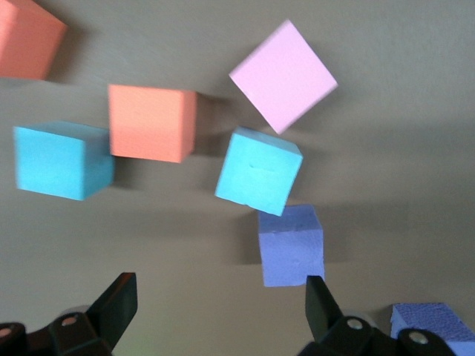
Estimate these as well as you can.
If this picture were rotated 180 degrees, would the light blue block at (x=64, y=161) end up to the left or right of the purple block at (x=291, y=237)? right
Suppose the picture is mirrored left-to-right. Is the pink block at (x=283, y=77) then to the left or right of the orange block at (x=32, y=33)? left
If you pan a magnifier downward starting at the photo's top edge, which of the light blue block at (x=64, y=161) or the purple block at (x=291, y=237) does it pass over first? the light blue block
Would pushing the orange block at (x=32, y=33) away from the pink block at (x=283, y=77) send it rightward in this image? no
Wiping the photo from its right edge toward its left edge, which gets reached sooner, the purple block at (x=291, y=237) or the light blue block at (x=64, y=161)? the purple block
